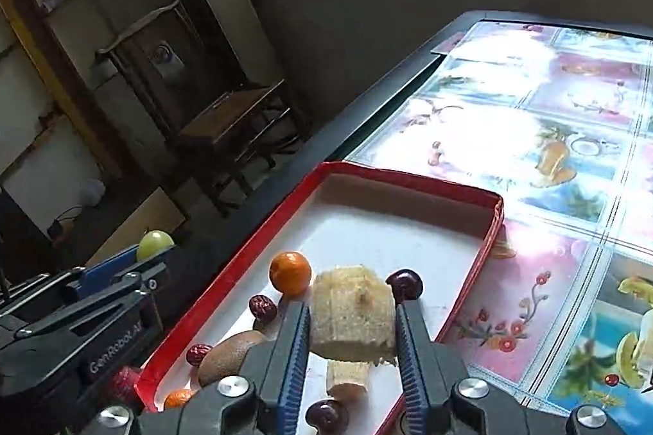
Moving the banana chunk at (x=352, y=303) toward the red-rimmed tray at (x=381, y=219): up or down, as seen in the picture? Answer: Up
Is the banana chunk broader than 5 centimetres? Yes or no? Answer: No
When the red-rimmed tray at (x=381, y=219) is the comparison point, does the banana chunk sit farther from the camera or closer to it? Answer: Closer
